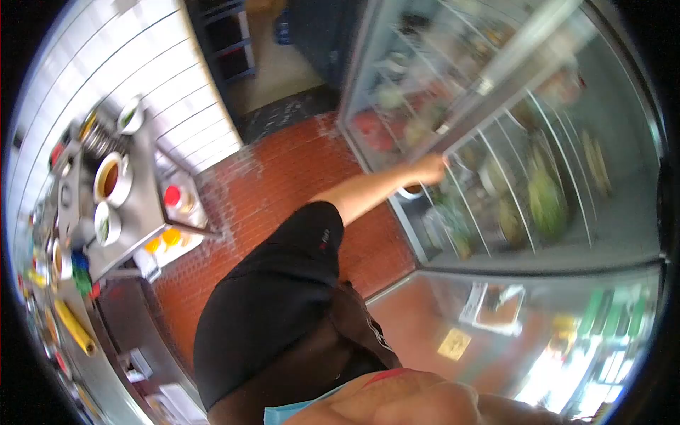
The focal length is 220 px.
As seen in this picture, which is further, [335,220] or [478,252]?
[478,252]

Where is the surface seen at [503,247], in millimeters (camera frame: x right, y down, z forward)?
(815, 203, 859)

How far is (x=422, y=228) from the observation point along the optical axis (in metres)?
1.346

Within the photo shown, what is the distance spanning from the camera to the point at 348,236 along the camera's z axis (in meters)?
1.392

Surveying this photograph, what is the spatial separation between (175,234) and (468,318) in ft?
5.366

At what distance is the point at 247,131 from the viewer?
1476 mm

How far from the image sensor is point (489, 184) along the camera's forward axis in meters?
0.824

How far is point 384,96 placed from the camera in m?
1.071

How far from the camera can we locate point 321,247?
26.4cm

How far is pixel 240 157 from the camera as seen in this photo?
1414 mm

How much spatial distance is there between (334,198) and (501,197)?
85.6 cm

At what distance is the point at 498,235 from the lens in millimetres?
840

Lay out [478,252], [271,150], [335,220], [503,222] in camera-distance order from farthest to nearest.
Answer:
[271,150] > [478,252] > [503,222] > [335,220]

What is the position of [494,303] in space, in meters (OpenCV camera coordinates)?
(0.929, 0.587, 0.982)

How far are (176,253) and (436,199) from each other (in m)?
1.422

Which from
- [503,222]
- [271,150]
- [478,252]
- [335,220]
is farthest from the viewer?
[271,150]

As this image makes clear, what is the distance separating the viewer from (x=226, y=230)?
1.321 m

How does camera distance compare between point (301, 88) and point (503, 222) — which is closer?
point (503, 222)

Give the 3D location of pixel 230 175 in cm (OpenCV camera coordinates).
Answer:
(-77.5, -22.0, 138.2)

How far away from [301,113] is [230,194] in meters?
0.779

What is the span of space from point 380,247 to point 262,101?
1436 millimetres

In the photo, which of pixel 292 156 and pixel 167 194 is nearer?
pixel 167 194

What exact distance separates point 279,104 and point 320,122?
37.1 centimetres
